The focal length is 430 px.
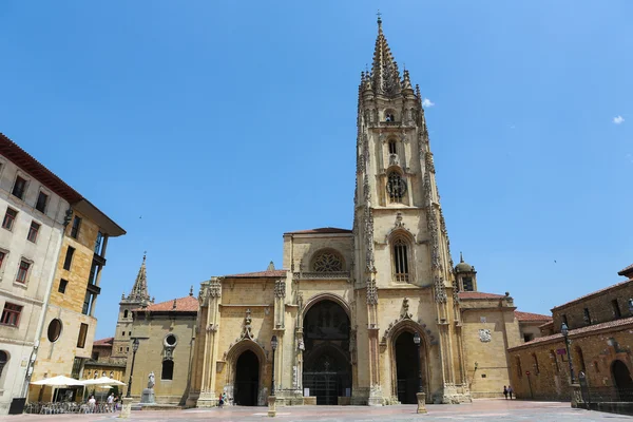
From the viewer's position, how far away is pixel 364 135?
128 ft

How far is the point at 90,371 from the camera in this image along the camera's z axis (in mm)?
42406

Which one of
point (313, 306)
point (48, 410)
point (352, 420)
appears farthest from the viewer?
point (313, 306)

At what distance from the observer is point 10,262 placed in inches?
838

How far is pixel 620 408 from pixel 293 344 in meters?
19.9

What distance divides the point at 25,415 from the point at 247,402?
51.4 ft

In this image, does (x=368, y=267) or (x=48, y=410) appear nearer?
(x=48, y=410)

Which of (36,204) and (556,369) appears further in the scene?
(556,369)

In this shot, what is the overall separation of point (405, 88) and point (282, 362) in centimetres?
2779

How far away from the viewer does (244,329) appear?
32.0 metres

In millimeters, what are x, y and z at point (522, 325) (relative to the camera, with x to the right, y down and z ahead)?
(19623, 10890, 41000)

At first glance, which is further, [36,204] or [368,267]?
[368,267]

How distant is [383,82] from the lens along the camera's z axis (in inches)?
1748

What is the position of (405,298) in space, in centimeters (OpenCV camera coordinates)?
(682, 666, 3297)

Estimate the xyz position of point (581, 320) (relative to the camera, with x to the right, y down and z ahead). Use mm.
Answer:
(18808, 7740, 30547)

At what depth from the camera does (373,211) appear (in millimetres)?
36125

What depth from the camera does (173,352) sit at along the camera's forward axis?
36562 millimetres

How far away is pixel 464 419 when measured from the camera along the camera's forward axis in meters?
15.0

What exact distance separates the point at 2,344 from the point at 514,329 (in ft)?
120

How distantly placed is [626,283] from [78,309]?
33.3m

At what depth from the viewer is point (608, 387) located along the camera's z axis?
2255cm

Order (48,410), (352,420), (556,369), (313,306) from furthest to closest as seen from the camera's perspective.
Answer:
(313,306) > (556,369) > (48,410) > (352,420)

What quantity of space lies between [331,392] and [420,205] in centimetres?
1684
